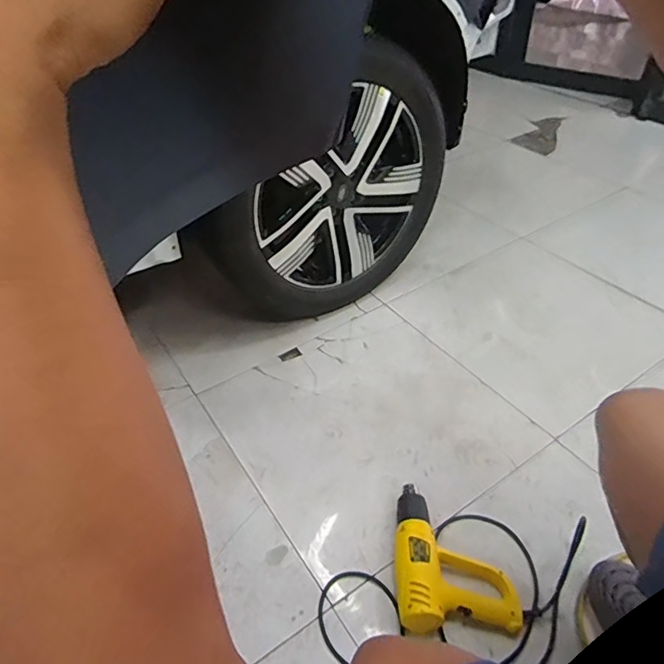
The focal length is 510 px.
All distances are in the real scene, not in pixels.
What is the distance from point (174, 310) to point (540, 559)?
3.715 feet

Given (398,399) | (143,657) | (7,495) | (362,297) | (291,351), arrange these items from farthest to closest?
(362,297)
(291,351)
(398,399)
(143,657)
(7,495)

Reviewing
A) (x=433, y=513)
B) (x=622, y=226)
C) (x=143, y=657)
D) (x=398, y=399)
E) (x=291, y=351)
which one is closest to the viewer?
(x=143, y=657)

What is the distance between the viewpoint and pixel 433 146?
4.574ft

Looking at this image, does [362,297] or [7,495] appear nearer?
[7,495]

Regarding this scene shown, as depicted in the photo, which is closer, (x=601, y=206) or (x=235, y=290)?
(x=235, y=290)

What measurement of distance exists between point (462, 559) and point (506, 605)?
100mm

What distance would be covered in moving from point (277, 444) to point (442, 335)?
1.811 feet

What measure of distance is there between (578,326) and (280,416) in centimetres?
88.6

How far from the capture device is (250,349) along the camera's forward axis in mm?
1424

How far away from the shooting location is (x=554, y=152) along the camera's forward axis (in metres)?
2.25

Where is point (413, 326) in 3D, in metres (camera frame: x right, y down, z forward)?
(0.233, -0.016, 1.448)

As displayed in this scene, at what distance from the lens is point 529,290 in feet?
5.12

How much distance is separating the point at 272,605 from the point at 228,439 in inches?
15.30

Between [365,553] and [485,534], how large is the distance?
235 mm

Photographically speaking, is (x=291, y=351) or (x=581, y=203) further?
(x=581, y=203)

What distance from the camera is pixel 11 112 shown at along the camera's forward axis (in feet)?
0.43

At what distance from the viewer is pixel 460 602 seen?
85.0 cm

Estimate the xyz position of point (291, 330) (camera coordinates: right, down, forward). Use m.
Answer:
(-0.116, -0.005, 1.464)

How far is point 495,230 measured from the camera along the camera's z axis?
1.79 m

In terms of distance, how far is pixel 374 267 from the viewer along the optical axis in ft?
5.00

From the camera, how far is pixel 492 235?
5.800 feet

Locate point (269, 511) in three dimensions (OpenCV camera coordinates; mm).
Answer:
(-127, 368, 1040)
